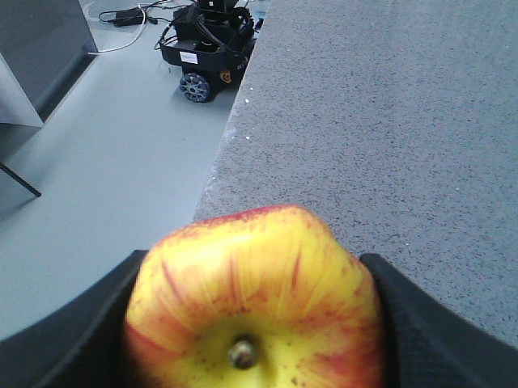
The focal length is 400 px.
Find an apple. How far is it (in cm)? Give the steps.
Position in the image: (248, 299)
Edges: (131, 296), (377, 296)
Span in the image = 377 - 131 = 246 px
True span: about 5.8 cm
Depth = focal length * true span / span in the image = 400 * 5.8 / 246 = 9.4 cm
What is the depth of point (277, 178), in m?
0.545
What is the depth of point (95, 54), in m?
2.308
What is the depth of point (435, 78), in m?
0.675
